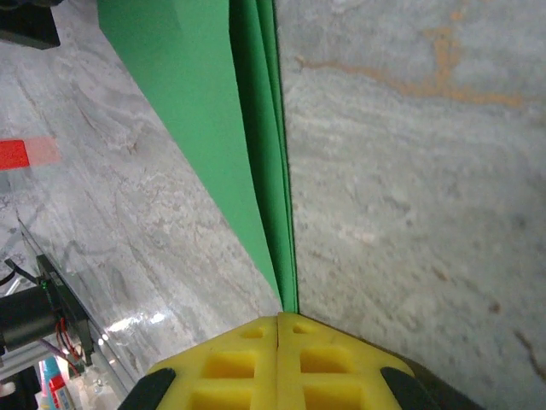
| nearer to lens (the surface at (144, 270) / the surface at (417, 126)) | The surface at (417, 126) |
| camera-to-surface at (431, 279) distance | 62 mm |
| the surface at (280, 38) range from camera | 74 mm |
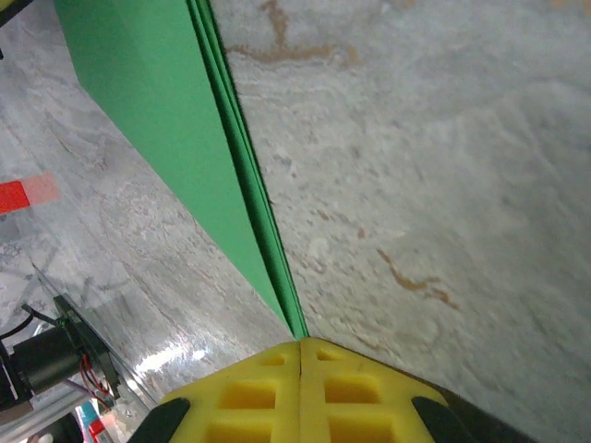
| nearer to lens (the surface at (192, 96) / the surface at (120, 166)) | The surface at (192, 96) |
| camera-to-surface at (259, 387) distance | 72 mm |
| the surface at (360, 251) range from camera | 70 mm |
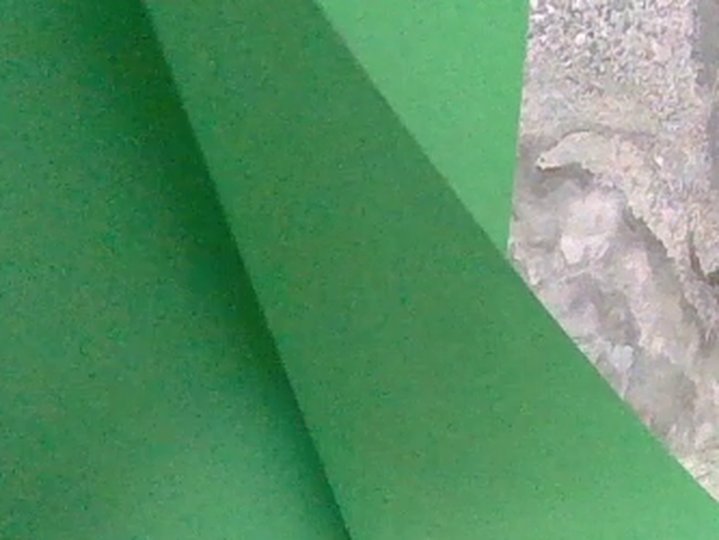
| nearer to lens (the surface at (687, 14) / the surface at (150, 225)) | The surface at (150, 225) |
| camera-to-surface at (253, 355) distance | 104 mm |
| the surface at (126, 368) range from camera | 93 mm |
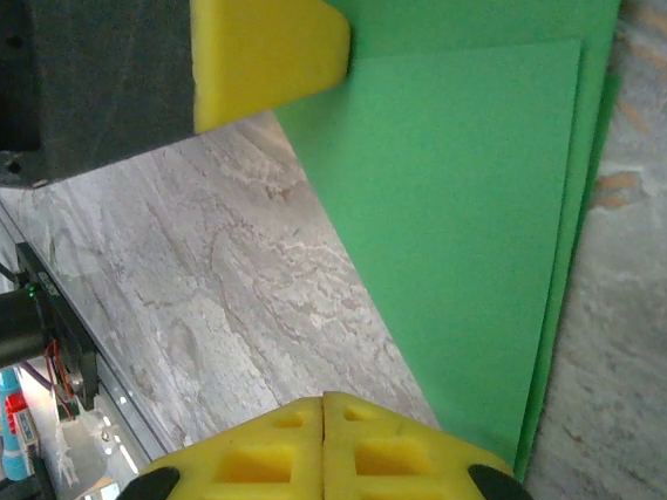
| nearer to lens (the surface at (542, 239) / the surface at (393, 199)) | The surface at (542, 239) |
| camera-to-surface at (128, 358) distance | 283 mm |
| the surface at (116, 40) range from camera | 81 mm |
